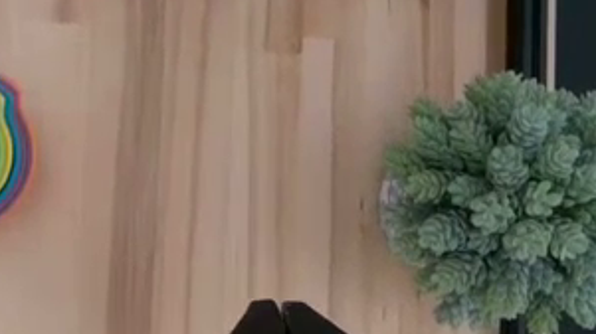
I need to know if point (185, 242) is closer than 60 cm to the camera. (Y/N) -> Y
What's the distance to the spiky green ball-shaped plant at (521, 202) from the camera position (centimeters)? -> Roughly 33.9 cm.
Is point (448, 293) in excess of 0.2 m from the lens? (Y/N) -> Y
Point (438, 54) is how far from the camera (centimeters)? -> Somewhere near 47.7 cm.
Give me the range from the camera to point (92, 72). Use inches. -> That's 15.6 in.
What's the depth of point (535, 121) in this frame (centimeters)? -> It's 33.3 cm away.
